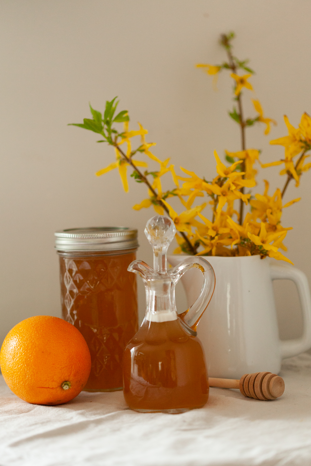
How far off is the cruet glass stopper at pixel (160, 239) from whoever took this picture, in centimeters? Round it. Approximately 51 cm.
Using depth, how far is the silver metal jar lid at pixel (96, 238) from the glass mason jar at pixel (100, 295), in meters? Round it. Approximately 0.05 m.
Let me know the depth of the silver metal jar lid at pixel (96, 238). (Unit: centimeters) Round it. Approximately 56 cm.
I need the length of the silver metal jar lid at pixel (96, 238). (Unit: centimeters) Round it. Approximately 7 cm.
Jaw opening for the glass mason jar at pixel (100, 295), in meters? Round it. Approximately 0.07 m.
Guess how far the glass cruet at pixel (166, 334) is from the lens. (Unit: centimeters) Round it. Approximately 50 cm.
